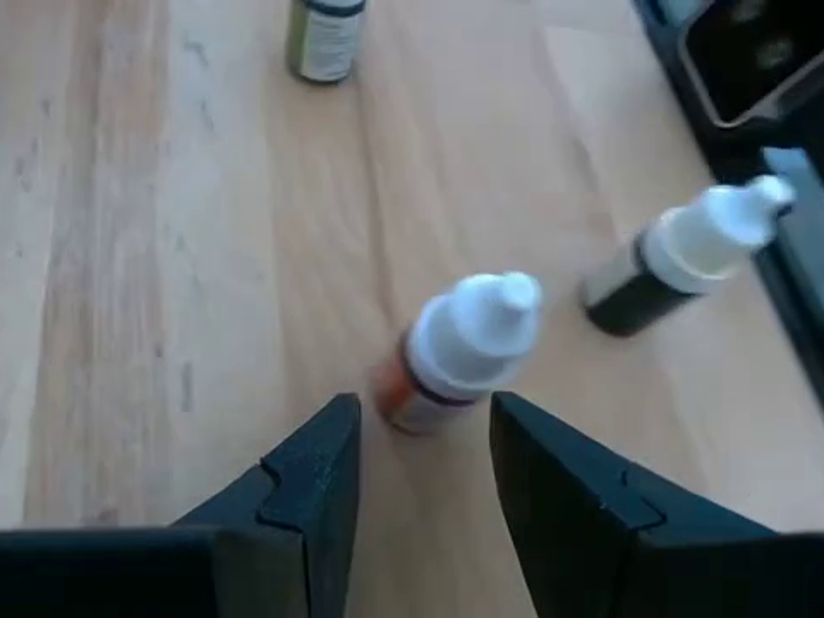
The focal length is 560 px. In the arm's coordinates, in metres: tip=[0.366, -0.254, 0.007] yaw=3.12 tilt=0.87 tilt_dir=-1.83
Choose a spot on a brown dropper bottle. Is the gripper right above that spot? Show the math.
Brown dropper bottle: pixel (455, 354)
Where the gripper would land: (421, 412)
Gap right in the image ≈ -0.004 m
Gap up in the image ≈ 0.001 m
Image right, in the arm's axes = (cos(yaw), sin(yaw)) = (cos(3.12), sin(3.12)) = (-1.000, 0.022)
Image up, in the arm's axes = (-sin(yaw), cos(yaw)) = (-0.022, -1.000)
Move = gap right × image right + gap up × image up = -0.004 × (-1.000, 0.022) + 0.001 × (-0.022, -1.000) = (0.004, -0.001) m
Target = tip + move = (0.366, -0.254) + (0.004, -0.001) = (0.370, -0.255) m
Length of the move = √(0.004² + (-0.001)²) = 0.004 m
Lined up (within 0.02 m)? 0.004 < 0.02, so yes
